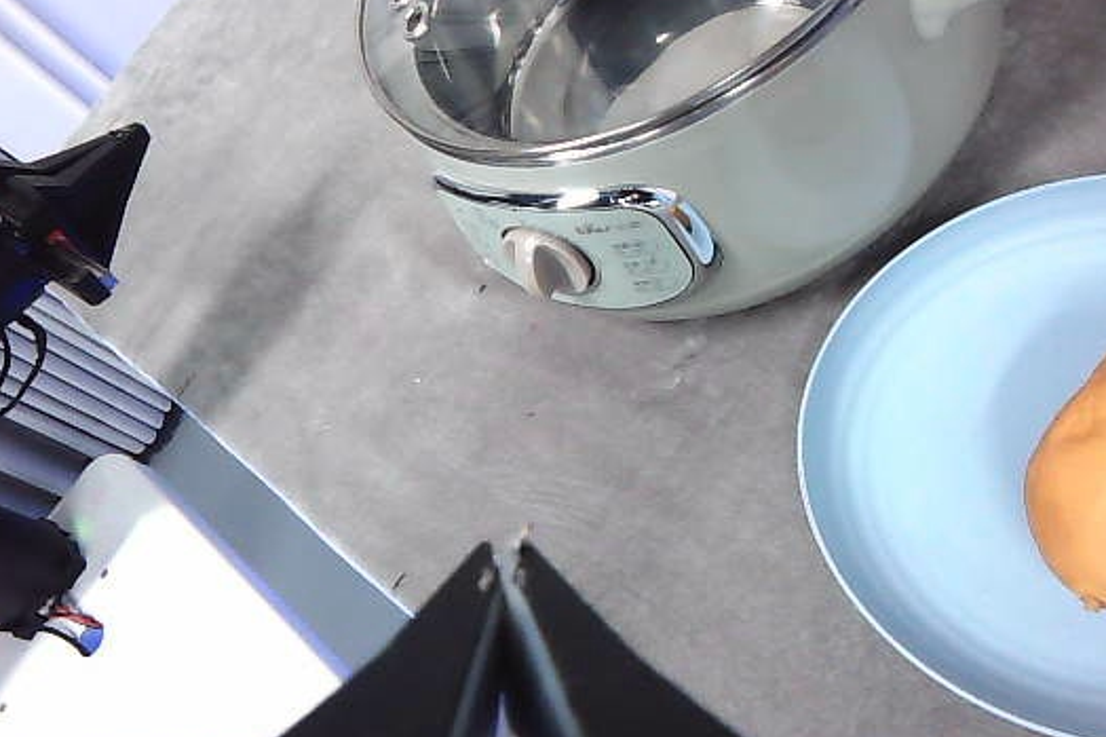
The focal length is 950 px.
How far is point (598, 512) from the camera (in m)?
0.415
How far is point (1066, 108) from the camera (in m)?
0.392
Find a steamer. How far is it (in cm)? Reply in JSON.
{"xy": [739, 195], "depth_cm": 33.5}
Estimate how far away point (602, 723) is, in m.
0.084
